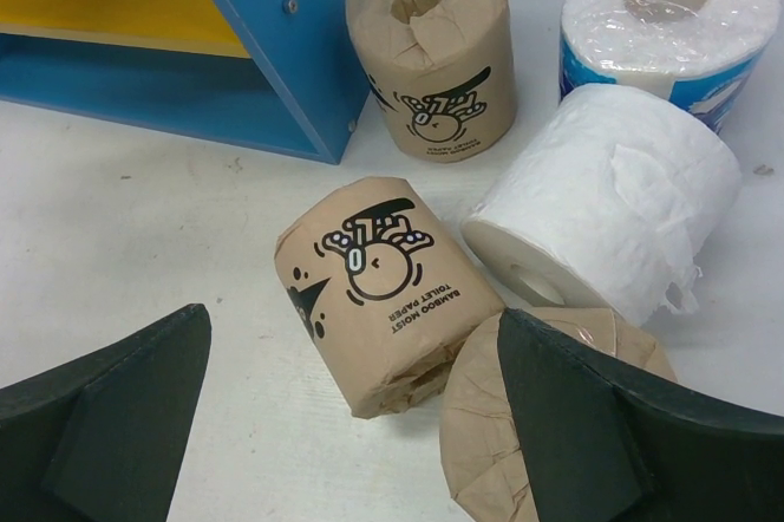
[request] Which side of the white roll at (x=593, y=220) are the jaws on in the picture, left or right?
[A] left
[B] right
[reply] A
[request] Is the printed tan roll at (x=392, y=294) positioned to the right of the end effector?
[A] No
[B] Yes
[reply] B
